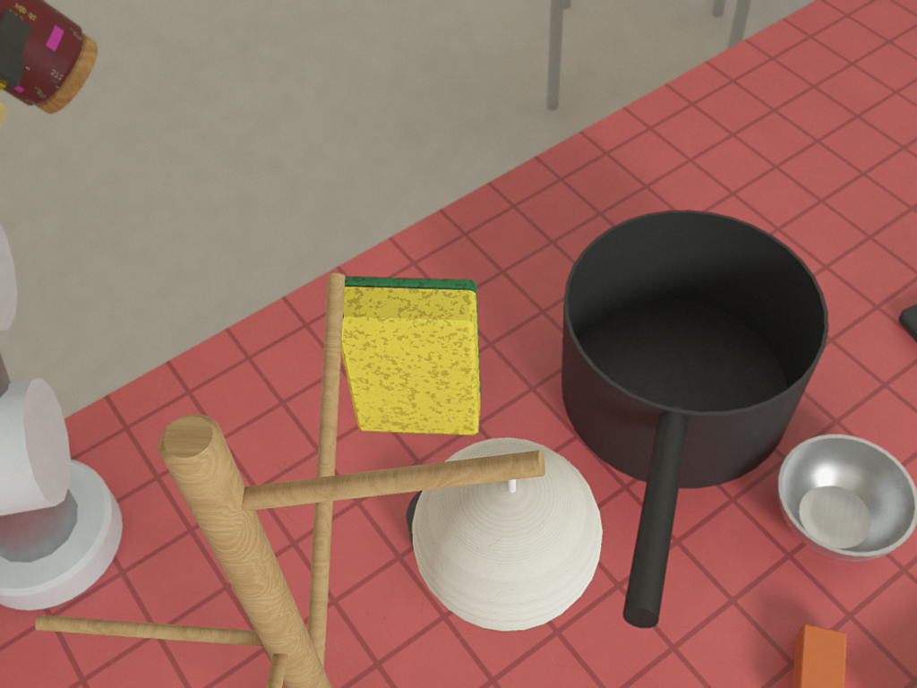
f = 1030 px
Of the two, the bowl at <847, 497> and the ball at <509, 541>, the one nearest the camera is the ball.
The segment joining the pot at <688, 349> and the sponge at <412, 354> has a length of 44.9 centimeters.
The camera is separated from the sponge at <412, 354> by 51.3 centimeters.
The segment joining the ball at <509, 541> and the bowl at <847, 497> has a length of 61.0 centimeters.
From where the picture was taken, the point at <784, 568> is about 78.4 centimeters away.
